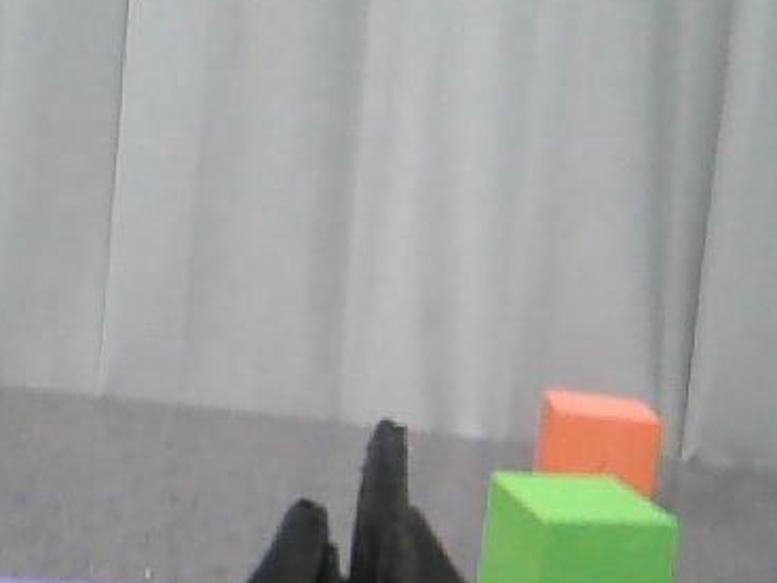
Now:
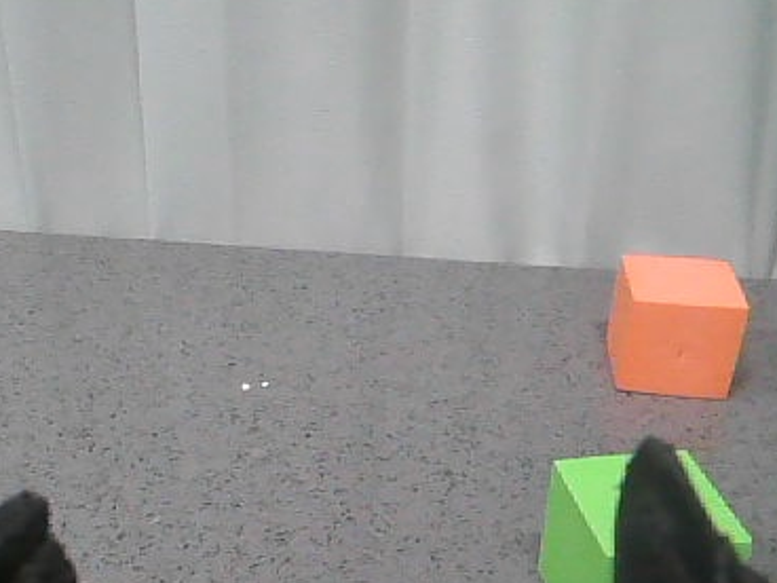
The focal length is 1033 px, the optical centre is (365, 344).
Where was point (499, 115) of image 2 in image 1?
[433, 291]
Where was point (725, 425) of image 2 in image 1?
hidden
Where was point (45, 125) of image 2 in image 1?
[15, 278]
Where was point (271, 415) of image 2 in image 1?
[211, 498]
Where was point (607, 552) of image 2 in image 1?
[545, 518]
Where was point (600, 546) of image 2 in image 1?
[539, 515]
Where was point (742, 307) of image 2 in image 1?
[654, 424]
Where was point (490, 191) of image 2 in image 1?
[424, 361]
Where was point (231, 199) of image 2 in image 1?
[181, 358]
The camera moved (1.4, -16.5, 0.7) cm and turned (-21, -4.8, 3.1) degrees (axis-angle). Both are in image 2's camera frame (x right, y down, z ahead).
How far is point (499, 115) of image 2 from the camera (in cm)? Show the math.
Match in image 1: (433, 291)
Lens distortion: small
With the camera's turn undone = (433, 291) rotated by (21, 4.8, -3.1) degrees = (518, -124)
Parallax in y = -124 - 115 = -239 px
Pixels from centre = -124 - 344 = -468 px
Depth = (focal length × move down - pixels from centre × move ahead) / parallax = (1033 × (-16.5) - (-468) × 0.7) / (-239) = (-17044.5 - (-327.6)) / (-239) = -16716.9 / (-239) = 69.9 cm
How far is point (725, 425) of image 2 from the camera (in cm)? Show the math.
Match in image 1: hidden, so can't triangulate
Depth by eye ≈ 57.4 cm
